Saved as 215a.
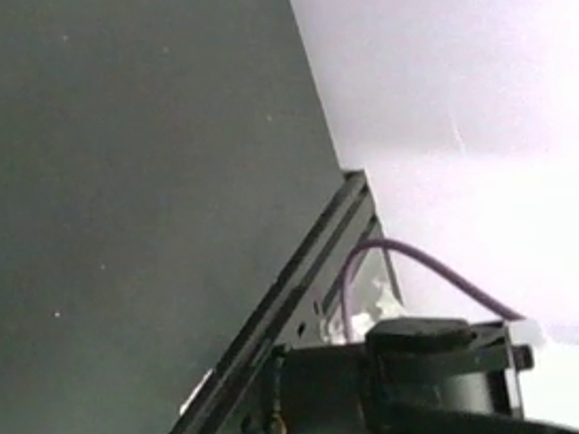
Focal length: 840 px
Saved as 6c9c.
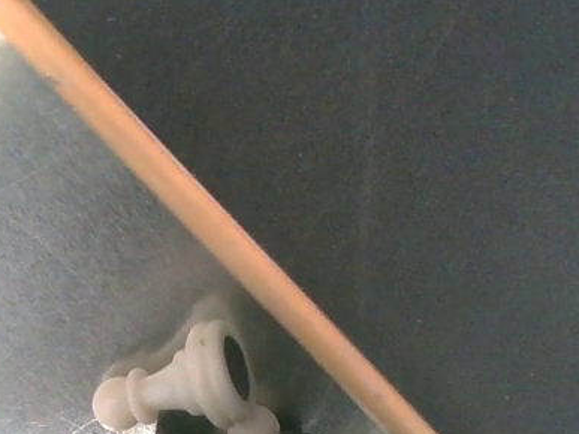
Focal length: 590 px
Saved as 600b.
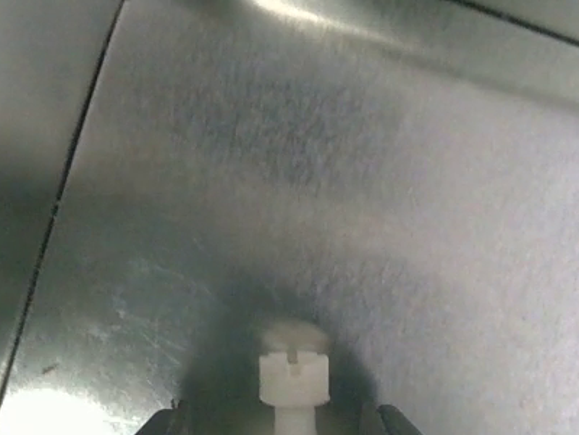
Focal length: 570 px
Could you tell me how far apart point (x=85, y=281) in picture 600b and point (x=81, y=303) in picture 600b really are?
4 mm
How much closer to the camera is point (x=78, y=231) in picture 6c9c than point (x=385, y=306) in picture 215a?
661 mm
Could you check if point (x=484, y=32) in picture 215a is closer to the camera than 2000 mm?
yes
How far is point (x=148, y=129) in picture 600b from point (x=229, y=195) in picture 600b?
17 mm
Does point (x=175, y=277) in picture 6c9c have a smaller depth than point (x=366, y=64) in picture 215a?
yes
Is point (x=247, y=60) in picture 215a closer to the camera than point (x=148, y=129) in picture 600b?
no
